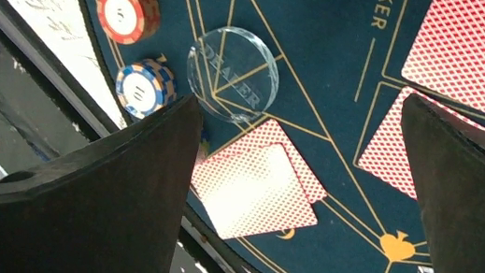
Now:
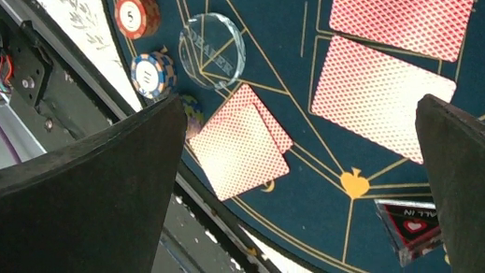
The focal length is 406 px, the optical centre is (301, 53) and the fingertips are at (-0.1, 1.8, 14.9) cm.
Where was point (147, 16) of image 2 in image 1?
[145, 18]
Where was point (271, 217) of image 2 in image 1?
[284, 264]
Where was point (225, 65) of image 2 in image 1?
[250, 96]
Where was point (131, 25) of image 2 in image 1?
[120, 26]
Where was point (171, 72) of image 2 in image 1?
[171, 89]
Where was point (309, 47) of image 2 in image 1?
[368, 93]
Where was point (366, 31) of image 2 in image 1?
[450, 89]
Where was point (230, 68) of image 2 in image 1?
[256, 101]
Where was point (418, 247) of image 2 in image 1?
out of view
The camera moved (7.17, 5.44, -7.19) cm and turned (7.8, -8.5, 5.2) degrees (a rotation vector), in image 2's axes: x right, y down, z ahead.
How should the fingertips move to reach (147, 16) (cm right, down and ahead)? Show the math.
Match in image 1: (145, 18)
Lens distortion: small
Corrected for the turn = (145, 18) rotated by (-7.8, 8.5, -5.2) degrees = (211, 85)
Disparity in y = 85 - 16 = 69 px
Pixels from centre = 85 - 53 = 32 px
Depth = (focal length * move down - pixels from centre * move ahead) / disparity = (406 * 5.44 - 32 * (-7.19)) / 69 = (2208.64 - (-230.08)) / 69 = 2438.72 / 69 = 35.3 cm
Right of the camera ≈ -13.6 cm
Down from the camera ≈ -3.2 cm
From the fingertips = (right, down, depth) - fingertips = (-13.6, -3.2, 35.3) - (-0.1, 1.8, 14.9) = (-13.5, -5.0, 20.4) cm
Between the fingers? no
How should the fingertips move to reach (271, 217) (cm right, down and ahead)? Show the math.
Match in image 1: (284, 264)
Lens distortion: small
Corrected for the turn = (284, 264) rotated by (-7.8, 8.5, -5.2) degrees = (369, 340)
Disparity in y = 340 - 217 = 123 px
Pixels from centre = 340 - 53 = 287 px
Depth = (focal length * move down - pixels from centre * move ahead) / disparity = (406 * 5.44 - 287 * (-7.19)) / 123 = (2208.64 - (-2063.53)) / 123 = 4272.17 / 123 = 34.7 cm
Right of the camera = (x - centre x) * depth / focal length = (271 - 301) * 34.7 / 406 = -2.6 cm
Down from the camera = (y - centre y) * depth / focal length = (217 - 53) * 34.7 / 406 = 14.0 cm
From the fingertips = (right, down, depth) - fingertips = (-2.6, 14.0, 34.7) - (-0.1, 1.8, 14.9) = (-2.5, 12.2, 19.8) cm
Between the fingers? no
